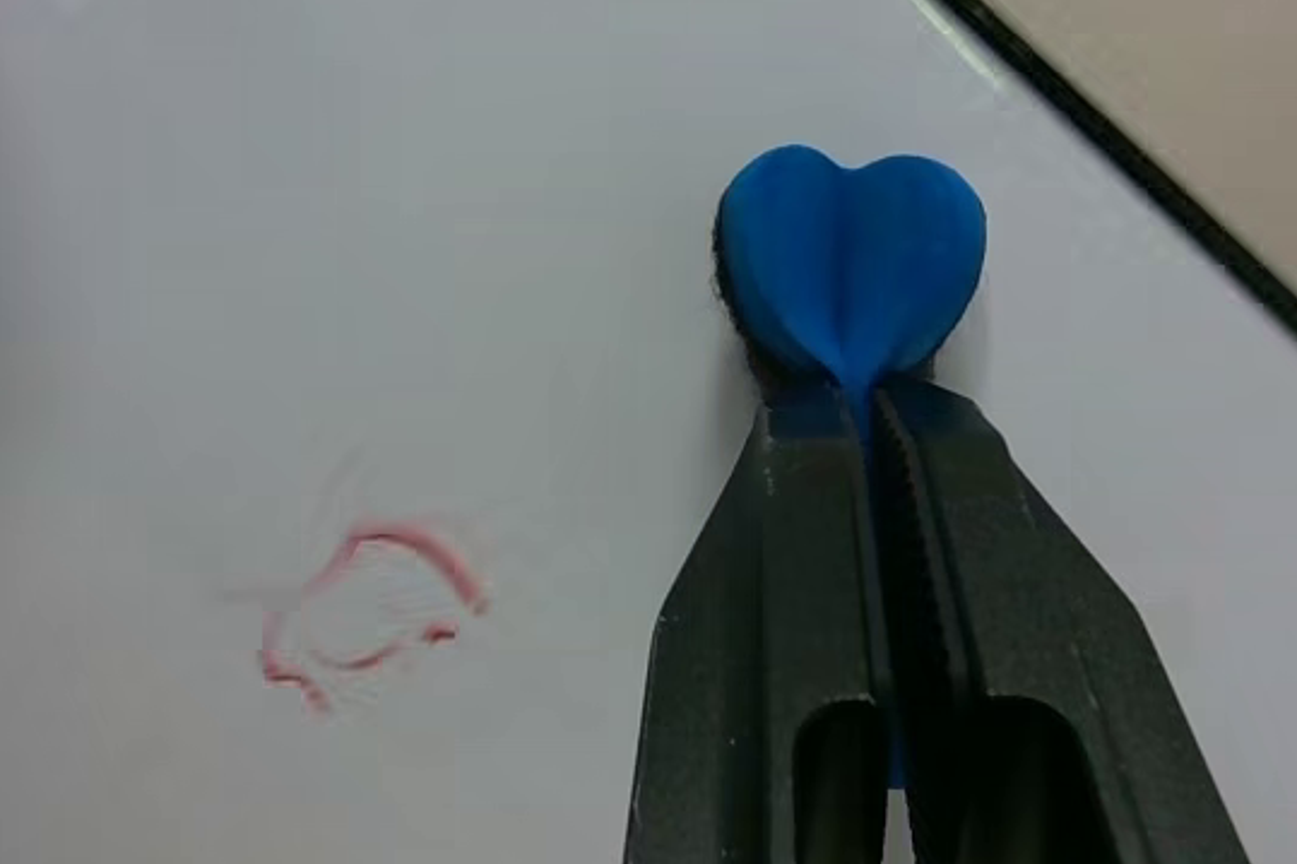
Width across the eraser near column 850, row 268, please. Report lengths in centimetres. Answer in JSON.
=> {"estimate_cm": 2.8}
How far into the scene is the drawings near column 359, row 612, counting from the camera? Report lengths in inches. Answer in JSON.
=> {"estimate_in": 4.6}
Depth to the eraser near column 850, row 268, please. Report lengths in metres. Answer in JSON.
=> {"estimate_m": 0.099}
